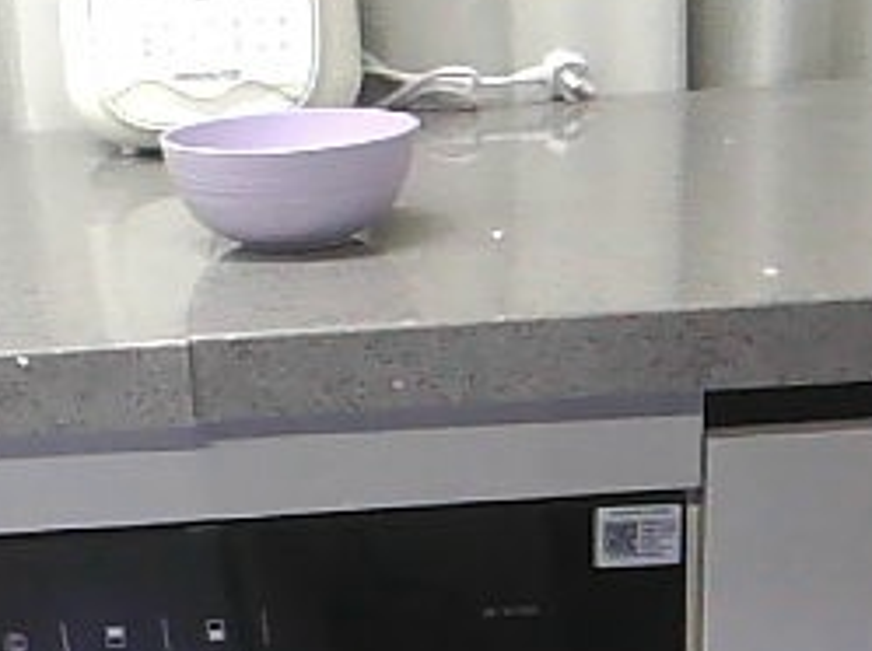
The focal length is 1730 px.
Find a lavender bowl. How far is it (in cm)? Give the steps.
Position in the image: (306, 180)
Endpoints: (176, 180), (404, 180)
Size in pixels = 404 - 176 = 228 px
Physical size ≈ 11.5 cm
Depth = focal length × physical size / size in pixels = 1730 × 11.5 / 228 = 87.3 cm
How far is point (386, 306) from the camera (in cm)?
78.8
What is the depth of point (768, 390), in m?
0.792
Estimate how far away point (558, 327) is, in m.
0.753
